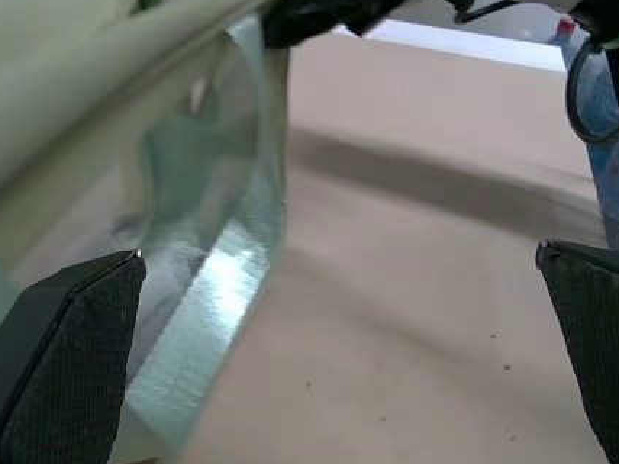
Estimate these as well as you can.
From the lens, the point at (x=374, y=231) is about 34 cm away.
Out of the point at (x=290, y=351) and the point at (x=361, y=135), the one further from the camera is the point at (x=361, y=135).
As far as I can tell, the point at (x=470, y=355) is 27 cm from the camera.
Depth-wise, the point at (x=506, y=363) exceeds the point at (x=590, y=399) by 18 cm.
Looking through the camera, the point at (x=68, y=434) is about 7 cm away.
The direct distance between the point at (x=290, y=351) and the point at (x=506, y=363) works out to 10 cm.
